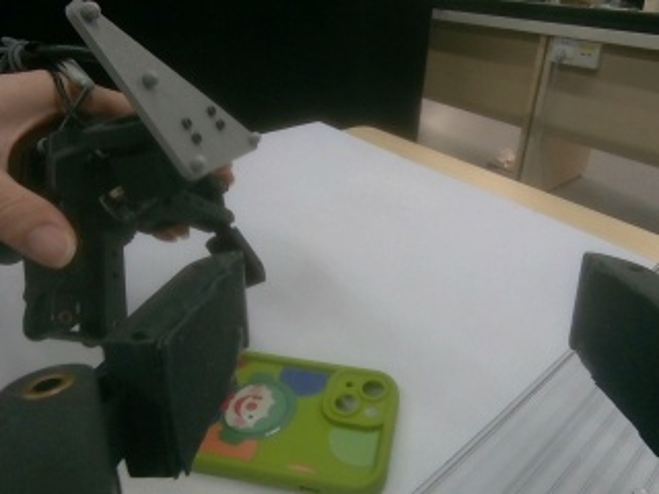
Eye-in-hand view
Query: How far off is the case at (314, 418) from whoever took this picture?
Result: 9.4 in
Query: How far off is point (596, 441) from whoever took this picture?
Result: 8.9 in
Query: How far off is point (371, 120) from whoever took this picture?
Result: 65.1 in
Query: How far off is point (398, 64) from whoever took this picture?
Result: 58.4 in
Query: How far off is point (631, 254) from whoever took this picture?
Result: 15.2 in
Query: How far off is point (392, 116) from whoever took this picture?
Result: 62.7 in
